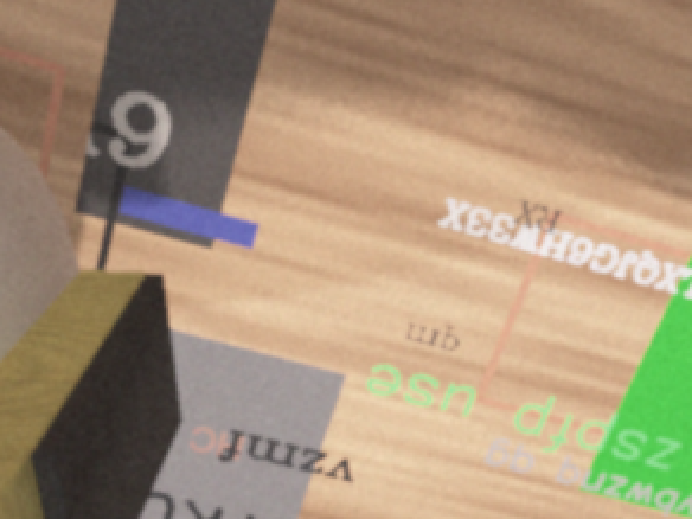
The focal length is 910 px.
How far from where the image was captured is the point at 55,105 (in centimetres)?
16.2

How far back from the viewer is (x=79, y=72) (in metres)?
0.159

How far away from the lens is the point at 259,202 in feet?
0.549

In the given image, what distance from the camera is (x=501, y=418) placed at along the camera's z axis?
0.608 ft

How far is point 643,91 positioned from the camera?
0.152 meters

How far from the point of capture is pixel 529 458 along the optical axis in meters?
0.189

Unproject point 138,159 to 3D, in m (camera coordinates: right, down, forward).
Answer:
(-0.036, -0.018, 0.165)

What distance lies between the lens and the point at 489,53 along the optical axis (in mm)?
152

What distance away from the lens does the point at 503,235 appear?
0.167 m

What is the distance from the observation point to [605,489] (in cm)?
19.2
